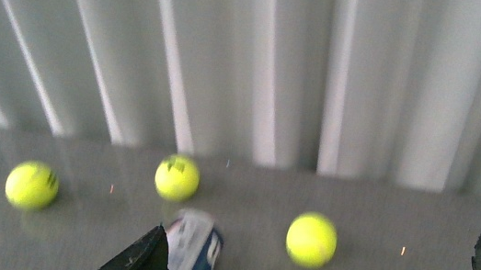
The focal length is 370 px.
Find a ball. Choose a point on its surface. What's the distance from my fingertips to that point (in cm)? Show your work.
Where the fingertips would meet: pixel (314, 239), depth ≈ 10.0 cm
Ball: pixel (32, 184), depth ≈ 53.9 cm
Forward = object depth - fingertip depth = 53.9 - 10.0 = 43.9 cm
Right of the fingertips ≈ -38.4 cm
Down from the fingertips ≈ 1.8 cm
Straight-line distance = √(forward² + right² + down²) = √(43.9² + (-38.4)² + 1.8²) = 58.4 cm
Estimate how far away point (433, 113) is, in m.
0.593
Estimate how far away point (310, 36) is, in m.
0.572
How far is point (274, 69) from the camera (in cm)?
58.3
